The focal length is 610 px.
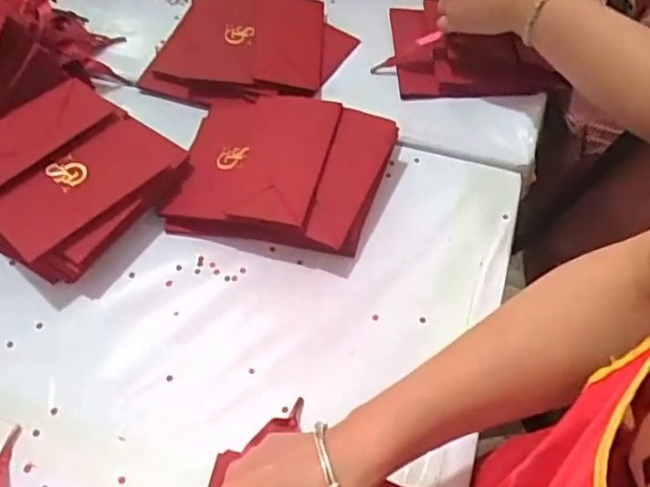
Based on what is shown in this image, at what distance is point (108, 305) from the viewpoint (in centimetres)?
50.1

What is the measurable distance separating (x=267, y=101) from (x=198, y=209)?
137mm

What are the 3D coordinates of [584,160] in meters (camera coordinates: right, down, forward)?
(0.266, -0.085, 0.620)

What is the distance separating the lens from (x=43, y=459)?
433 mm

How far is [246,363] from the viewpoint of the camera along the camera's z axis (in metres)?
0.469

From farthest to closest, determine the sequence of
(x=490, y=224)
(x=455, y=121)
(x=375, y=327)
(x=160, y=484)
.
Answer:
(x=455, y=121), (x=490, y=224), (x=375, y=327), (x=160, y=484)

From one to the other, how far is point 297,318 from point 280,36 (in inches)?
12.45

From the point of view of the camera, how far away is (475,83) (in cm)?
60.3

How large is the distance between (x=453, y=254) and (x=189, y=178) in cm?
24.4

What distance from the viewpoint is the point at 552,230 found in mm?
681

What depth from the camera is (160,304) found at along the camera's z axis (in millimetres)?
501

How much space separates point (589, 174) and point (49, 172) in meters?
0.517

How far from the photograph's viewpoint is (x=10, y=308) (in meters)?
0.497

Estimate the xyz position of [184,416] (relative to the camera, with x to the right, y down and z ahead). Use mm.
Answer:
(-103, 127, 446)

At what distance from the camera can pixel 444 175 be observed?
0.572 meters

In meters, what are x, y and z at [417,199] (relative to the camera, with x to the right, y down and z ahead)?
(0.085, -0.041, 0.559)

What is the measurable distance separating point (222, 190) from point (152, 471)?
0.764 feet

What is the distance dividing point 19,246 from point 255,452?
0.270 meters

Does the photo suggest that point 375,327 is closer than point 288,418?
No

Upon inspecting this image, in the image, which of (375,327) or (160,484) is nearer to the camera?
(160,484)

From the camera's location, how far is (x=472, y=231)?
538mm

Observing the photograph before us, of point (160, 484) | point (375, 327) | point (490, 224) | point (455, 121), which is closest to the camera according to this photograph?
point (160, 484)

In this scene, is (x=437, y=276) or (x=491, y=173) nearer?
(x=437, y=276)
